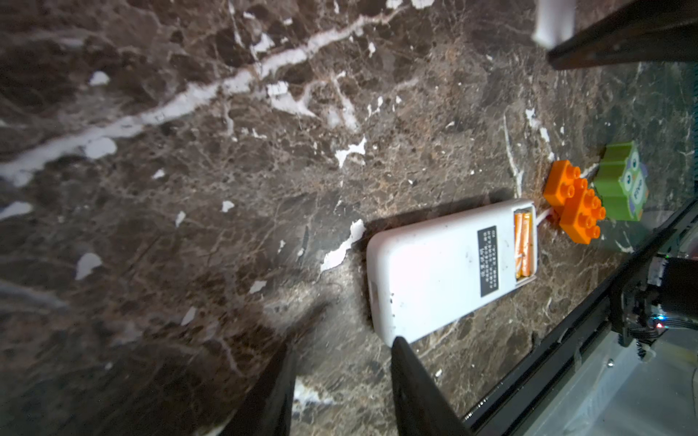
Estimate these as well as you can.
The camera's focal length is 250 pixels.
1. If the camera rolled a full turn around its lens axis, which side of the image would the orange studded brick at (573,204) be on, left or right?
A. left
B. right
B
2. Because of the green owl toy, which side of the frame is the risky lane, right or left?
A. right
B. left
A
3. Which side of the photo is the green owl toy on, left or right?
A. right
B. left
A
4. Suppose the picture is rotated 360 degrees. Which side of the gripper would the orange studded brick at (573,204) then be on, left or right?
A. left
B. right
B
